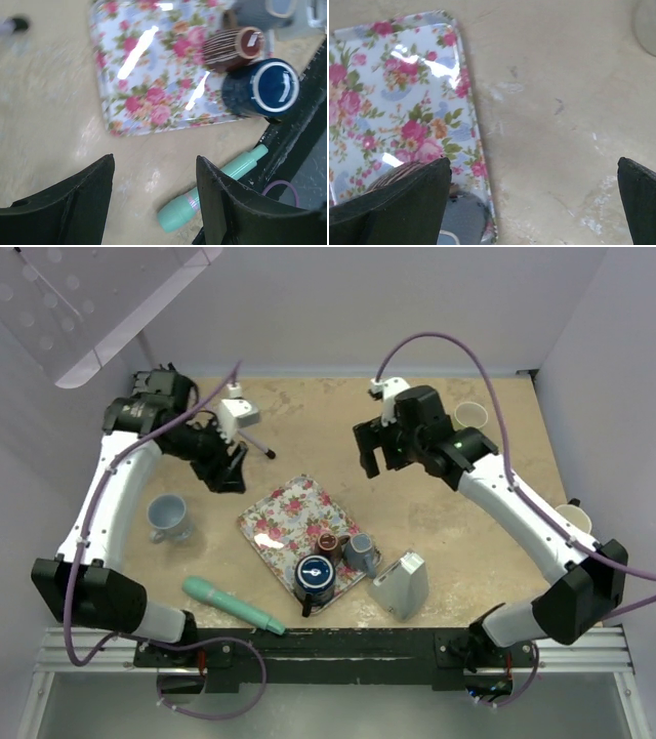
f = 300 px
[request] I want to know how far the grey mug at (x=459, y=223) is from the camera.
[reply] 29.6 centimeters
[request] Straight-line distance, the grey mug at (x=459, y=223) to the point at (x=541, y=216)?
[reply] 11.1 centimeters
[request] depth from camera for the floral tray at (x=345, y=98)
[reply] 39.3 centimeters
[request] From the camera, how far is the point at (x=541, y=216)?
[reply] 35.6 centimeters
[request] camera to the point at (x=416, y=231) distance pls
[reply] 11.0 centimeters
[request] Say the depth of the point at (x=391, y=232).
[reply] 9.2 centimeters
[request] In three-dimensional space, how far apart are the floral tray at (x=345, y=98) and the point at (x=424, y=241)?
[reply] 32.4 centimeters
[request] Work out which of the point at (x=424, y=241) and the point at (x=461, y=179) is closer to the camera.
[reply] the point at (x=424, y=241)
